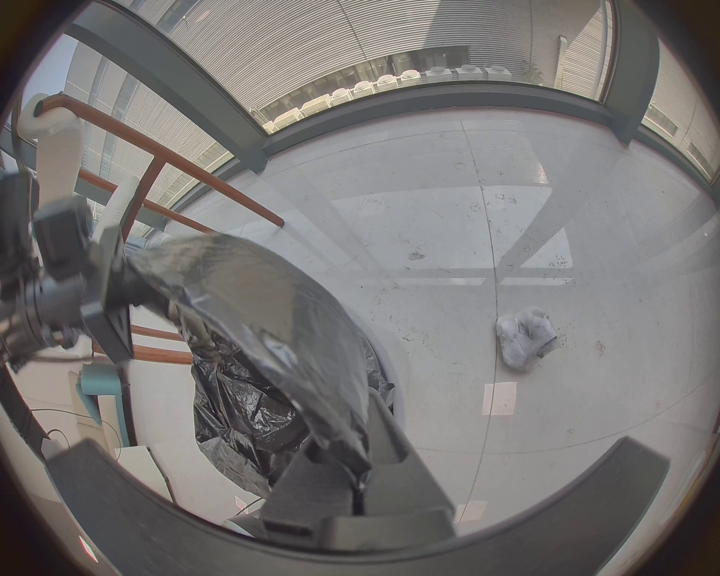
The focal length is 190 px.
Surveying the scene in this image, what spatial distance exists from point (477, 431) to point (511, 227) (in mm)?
415

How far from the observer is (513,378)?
11.06 inches

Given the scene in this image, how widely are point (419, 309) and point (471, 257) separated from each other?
0.494 ft

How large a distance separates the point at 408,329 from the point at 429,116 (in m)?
0.65

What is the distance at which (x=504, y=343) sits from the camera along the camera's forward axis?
283 millimetres

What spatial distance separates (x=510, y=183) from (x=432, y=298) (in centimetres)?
33.8

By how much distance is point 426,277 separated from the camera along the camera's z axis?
15.08 inches

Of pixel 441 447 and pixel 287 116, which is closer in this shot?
pixel 441 447

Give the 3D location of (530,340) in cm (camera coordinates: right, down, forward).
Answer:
(26.5, 7.9, 23.7)

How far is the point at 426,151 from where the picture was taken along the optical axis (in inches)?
17.64

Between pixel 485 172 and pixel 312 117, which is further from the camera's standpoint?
pixel 312 117

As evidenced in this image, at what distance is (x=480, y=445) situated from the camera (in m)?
0.27

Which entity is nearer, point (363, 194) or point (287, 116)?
point (363, 194)

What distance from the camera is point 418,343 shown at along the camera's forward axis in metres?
0.36

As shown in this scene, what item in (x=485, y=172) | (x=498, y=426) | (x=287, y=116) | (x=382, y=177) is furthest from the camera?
(x=287, y=116)

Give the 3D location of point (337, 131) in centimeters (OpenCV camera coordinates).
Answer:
(-8.4, -58.7, 59.8)

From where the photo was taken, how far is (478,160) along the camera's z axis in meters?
0.39

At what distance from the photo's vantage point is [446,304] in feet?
1.17

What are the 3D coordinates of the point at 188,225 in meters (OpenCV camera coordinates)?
(-0.620, -0.230, 0.540)

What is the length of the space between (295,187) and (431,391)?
701 millimetres

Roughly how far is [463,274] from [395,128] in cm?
51.2

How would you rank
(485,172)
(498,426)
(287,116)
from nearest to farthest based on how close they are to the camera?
(498,426), (485,172), (287,116)

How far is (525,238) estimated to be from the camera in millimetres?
320
